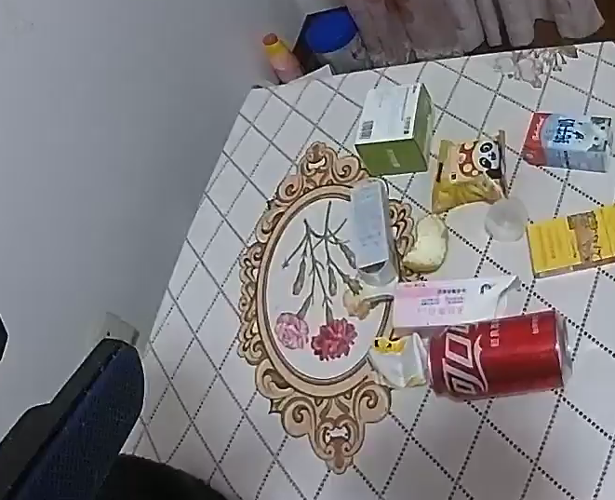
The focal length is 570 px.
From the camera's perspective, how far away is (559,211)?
1.716 feet

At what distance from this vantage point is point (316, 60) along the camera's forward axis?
4.379 feet

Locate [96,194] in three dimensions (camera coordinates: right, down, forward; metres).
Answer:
(-0.367, -0.088, 0.948)

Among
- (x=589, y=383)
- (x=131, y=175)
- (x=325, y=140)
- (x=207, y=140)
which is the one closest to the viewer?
(x=589, y=383)

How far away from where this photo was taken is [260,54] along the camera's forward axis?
4.465 feet

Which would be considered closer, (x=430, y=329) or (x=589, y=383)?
(x=589, y=383)

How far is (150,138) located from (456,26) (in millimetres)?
723

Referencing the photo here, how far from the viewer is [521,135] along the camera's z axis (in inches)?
23.23

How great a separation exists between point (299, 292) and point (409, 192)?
163 millimetres

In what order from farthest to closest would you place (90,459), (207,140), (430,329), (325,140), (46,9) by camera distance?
(207,140) > (46,9) > (325,140) > (430,329) > (90,459)

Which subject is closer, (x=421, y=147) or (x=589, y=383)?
(x=589, y=383)

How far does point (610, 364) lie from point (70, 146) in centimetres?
84.3

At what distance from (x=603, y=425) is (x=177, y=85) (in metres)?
0.991

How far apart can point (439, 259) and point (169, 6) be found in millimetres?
836

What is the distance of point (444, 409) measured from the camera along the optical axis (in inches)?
18.98

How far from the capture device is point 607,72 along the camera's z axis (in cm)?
57.5

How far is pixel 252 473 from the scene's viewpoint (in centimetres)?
53.3

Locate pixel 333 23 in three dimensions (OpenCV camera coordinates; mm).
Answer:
(55, -540, 1309)

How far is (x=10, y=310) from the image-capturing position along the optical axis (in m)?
0.801

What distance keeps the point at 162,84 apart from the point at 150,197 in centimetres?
22.5

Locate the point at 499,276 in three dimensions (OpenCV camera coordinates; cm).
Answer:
(17.9, 2.7, 52.2)

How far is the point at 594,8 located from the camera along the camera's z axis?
1.136 m
